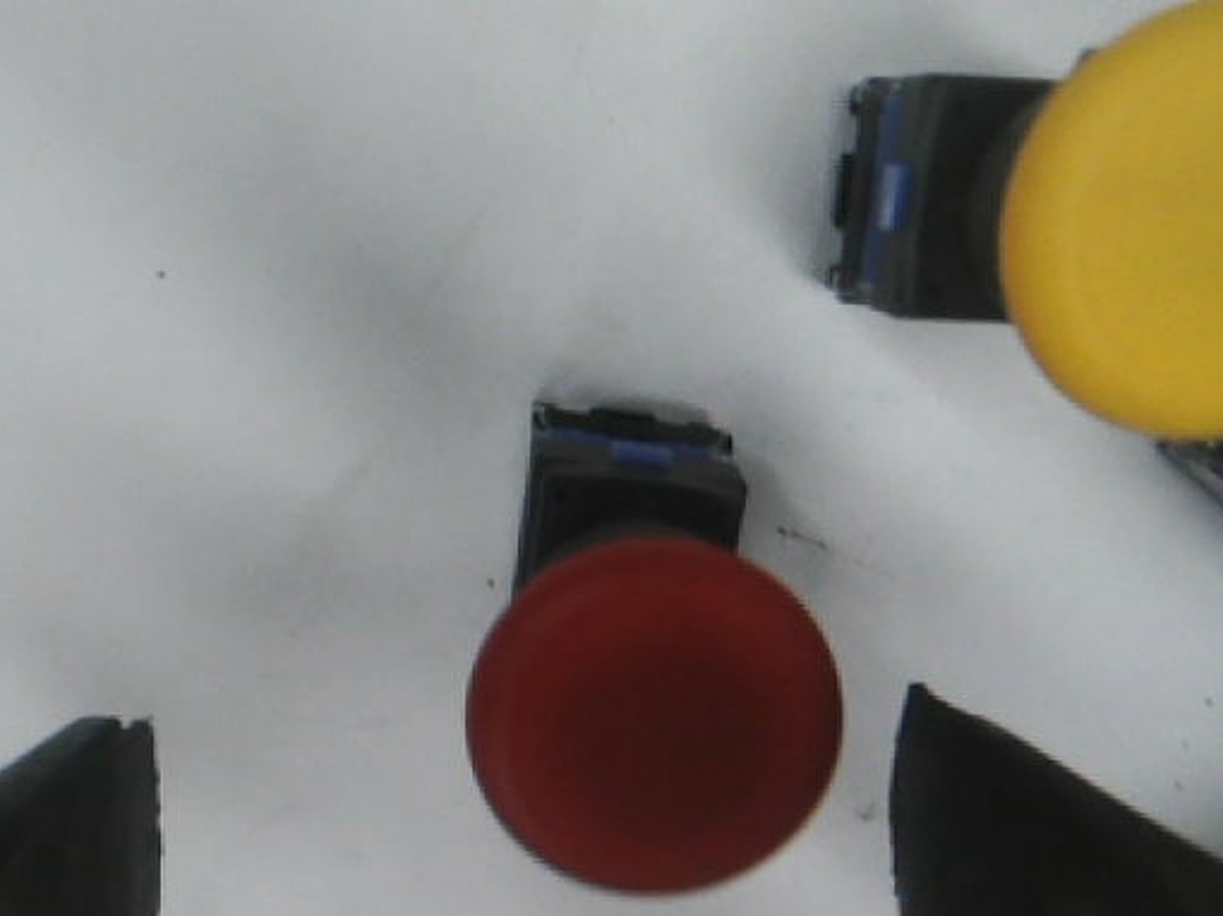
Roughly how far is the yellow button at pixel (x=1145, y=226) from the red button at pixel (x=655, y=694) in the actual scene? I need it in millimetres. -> Roughly 62 millimetres.
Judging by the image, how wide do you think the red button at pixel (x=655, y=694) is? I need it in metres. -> 0.038 metres or so.
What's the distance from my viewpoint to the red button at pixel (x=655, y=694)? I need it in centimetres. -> The camera is 11.8 centimetres from the red button at pixel (x=655, y=694).
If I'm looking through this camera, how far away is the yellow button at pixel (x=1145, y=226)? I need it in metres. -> Approximately 0.105 metres.
